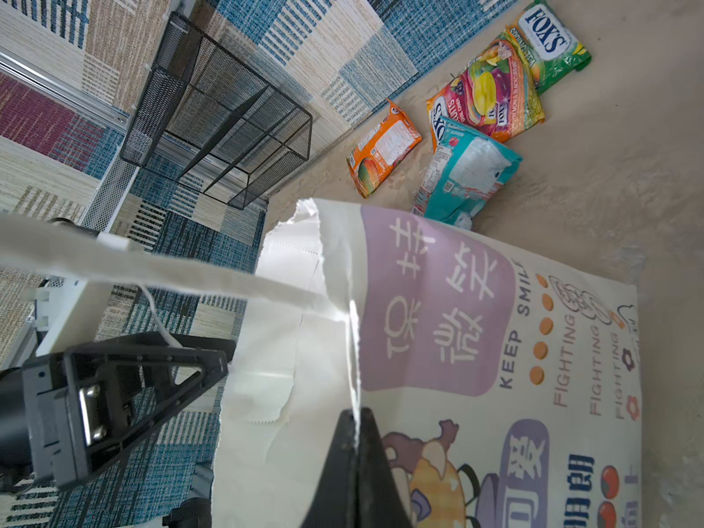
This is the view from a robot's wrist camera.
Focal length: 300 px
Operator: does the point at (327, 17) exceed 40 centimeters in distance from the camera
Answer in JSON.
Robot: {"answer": true}
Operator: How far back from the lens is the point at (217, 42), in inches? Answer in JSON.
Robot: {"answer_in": 21.7}
